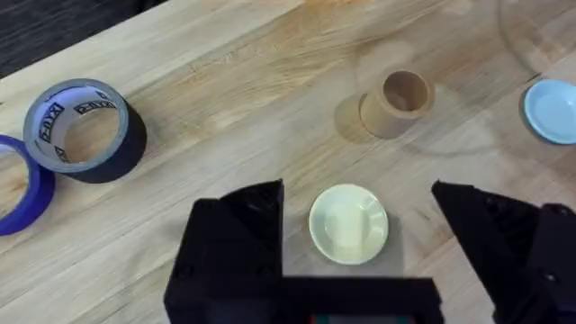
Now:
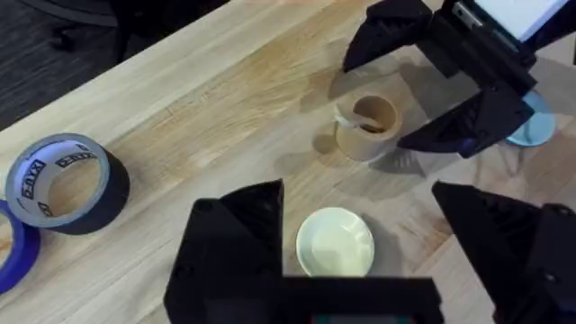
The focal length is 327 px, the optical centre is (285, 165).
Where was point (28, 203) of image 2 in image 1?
[45, 146]
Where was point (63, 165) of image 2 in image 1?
[81, 111]
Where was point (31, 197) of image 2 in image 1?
[49, 141]
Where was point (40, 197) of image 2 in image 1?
[57, 142]
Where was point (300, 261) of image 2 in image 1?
[312, 236]
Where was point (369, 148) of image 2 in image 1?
[394, 127]
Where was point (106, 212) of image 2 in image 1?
[122, 164]
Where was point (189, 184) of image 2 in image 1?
[206, 144]
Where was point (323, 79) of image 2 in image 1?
[355, 50]
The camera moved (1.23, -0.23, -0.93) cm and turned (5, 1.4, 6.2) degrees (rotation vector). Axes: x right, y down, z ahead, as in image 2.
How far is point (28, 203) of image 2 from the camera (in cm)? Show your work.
Match in image 1: (45, 146)
Lens distortion: small
Corrected for the turn = (45, 146) rotated by (-5, -1.4, -6.2) degrees = (33, 201)
Shift in x = 33 - 28 = 5 px, too small to triangulate
Estimated depth ~ 31.0 cm
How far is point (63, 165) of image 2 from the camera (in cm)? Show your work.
Match in image 1: (81, 111)
Lens distortion: small
Corrected for the turn = (81, 111) rotated by (-5, -1.4, -6.2) degrees = (68, 162)
Shift in x = 68 - 63 = 5 px, too small to triangulate
Estimated depth ~ 35.3 cm
